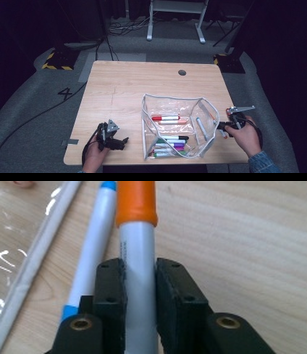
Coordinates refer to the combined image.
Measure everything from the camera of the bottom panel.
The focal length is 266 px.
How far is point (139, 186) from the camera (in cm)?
10.8
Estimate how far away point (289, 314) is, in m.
0.154
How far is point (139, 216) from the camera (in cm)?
10.5
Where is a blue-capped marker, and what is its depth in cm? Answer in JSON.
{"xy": [93, 248], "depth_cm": 16.9}
